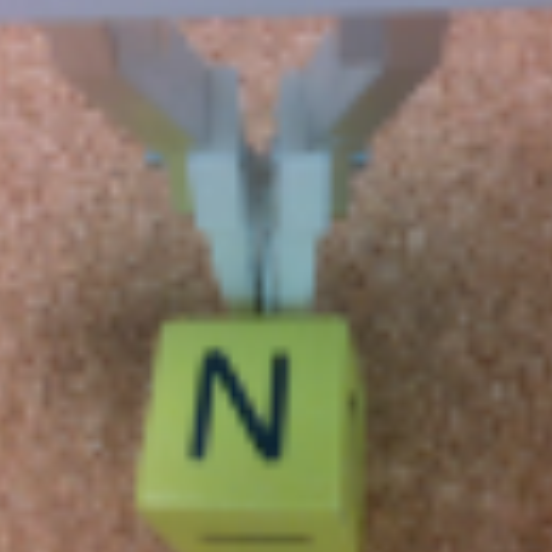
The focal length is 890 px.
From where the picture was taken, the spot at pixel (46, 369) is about 19.7 centimeters away.
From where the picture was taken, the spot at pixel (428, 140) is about 21.4 centimeters away.
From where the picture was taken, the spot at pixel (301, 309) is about 24.2 centimeters away.
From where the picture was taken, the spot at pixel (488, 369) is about 18.0 centimeters away.
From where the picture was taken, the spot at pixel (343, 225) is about 20.5 centimeters away.
